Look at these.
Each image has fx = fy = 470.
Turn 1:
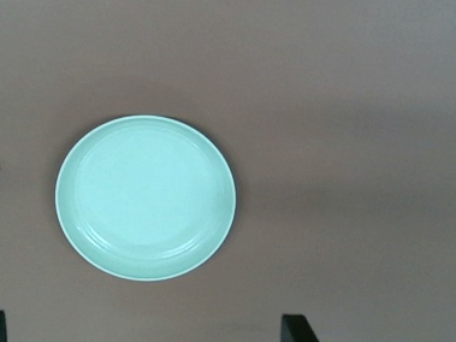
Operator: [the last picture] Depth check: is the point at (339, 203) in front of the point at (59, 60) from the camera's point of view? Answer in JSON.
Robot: {"estimate": false}
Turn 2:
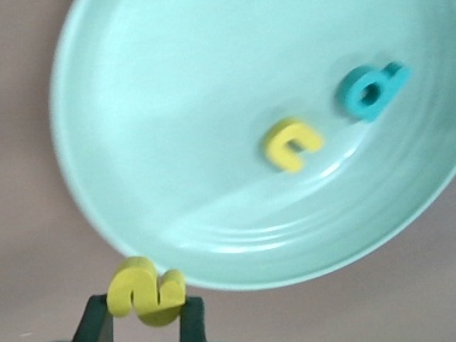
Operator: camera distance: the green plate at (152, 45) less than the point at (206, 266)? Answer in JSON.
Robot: {"estimate": true}
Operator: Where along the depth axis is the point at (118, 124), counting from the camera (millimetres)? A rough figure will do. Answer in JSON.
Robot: {"estimate_mm": 204}
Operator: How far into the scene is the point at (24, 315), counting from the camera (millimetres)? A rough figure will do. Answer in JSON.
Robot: {"estimate_mm": 252}
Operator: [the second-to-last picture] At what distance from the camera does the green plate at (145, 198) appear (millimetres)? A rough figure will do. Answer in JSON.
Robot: {"estimate_mm": 529}
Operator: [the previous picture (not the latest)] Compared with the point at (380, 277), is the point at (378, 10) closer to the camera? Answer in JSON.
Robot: {"estimate": true}
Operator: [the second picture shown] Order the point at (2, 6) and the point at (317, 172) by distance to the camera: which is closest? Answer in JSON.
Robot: {"estimate": "point at (2, 6)"}
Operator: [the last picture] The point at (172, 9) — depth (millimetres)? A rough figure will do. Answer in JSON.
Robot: {"estimate_mm": 188}
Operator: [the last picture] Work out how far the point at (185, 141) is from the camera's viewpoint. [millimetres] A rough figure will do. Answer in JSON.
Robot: {"estimate_mm": 221}
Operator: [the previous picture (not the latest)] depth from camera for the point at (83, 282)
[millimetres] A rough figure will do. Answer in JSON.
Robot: {"estimate_mm": 562}
